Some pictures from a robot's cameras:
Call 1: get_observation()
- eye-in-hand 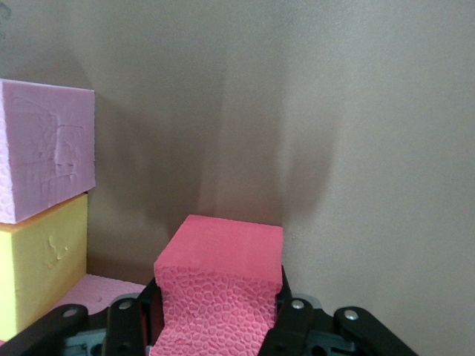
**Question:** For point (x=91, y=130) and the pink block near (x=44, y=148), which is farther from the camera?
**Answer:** Point (x=91, y=130).

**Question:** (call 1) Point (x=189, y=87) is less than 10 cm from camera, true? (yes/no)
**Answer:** No.

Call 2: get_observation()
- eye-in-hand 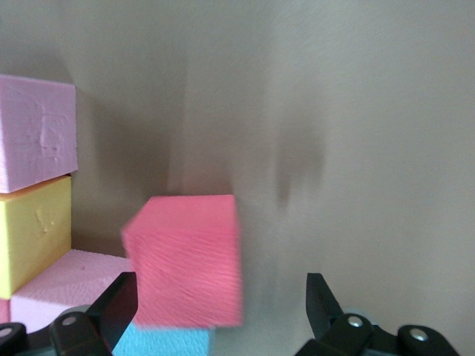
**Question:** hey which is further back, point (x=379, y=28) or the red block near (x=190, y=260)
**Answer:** Point (x=379, y=28).

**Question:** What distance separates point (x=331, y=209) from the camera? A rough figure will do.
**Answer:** 21 cm.

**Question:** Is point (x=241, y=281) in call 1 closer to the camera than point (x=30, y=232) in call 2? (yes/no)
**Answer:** Yes.

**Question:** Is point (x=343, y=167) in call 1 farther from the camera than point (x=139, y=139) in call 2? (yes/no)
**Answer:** No.

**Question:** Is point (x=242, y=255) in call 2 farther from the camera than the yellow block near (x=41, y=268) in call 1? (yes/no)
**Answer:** Yes.

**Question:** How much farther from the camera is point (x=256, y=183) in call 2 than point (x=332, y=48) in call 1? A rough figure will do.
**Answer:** 5 cm.

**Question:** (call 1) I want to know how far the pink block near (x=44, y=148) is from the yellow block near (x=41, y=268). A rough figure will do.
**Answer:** 6 cm.

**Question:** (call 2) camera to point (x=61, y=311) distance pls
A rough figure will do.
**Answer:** 16 cm.

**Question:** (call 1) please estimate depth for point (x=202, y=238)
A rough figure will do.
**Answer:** 15 cm.

